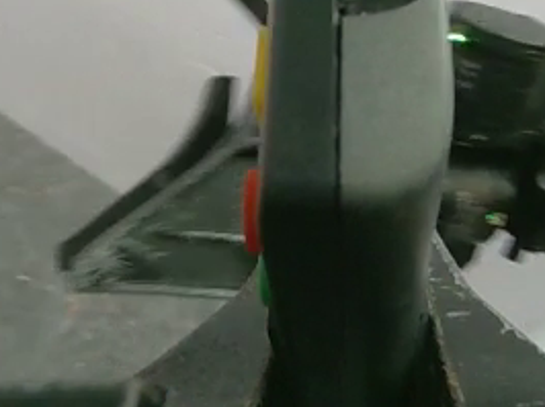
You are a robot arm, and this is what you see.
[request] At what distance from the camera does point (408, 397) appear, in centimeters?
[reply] Around 9.0 cm.
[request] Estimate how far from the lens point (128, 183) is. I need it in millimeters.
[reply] The camera is 956 mm from point (128, 183).
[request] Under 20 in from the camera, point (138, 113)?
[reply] no
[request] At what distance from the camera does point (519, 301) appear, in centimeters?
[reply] Roughly 82.3 cm.
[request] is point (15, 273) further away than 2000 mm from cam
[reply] no
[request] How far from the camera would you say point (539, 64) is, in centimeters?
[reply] About 34.7 cm.
